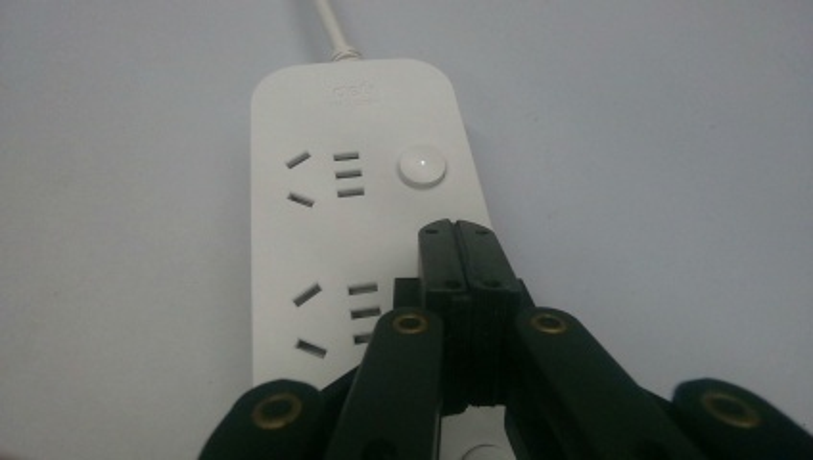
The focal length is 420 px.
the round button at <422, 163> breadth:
14mm
